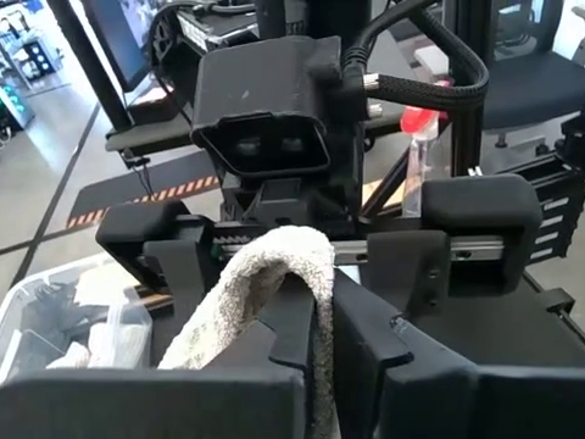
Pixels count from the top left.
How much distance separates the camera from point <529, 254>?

5.9 inches

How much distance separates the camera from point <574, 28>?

60.4 inches

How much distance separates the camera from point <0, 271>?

95.8 inches

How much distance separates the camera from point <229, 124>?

5.6 inches

